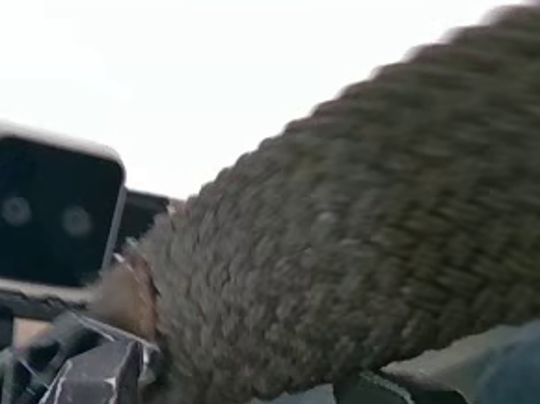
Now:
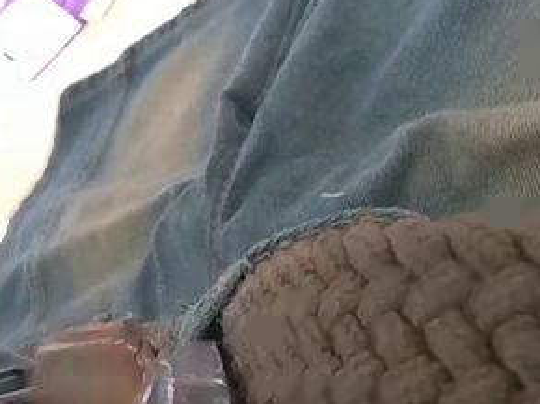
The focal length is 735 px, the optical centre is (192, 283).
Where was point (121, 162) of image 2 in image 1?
hidden
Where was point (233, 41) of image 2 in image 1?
hidden
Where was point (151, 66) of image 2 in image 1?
hidden
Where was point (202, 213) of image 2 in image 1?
out of view
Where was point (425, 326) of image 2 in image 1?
moved
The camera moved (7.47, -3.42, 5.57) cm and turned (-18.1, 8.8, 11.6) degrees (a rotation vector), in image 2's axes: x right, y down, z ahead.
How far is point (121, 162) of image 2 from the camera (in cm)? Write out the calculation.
Same point in image 1: hidden, so can't triangulate
Estimated depth ≈ 41.2 cm
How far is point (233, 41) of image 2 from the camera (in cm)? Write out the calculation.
Same point in image 1: hidden, so can't triangulate
Estimated depth ≈ 36.7 cm
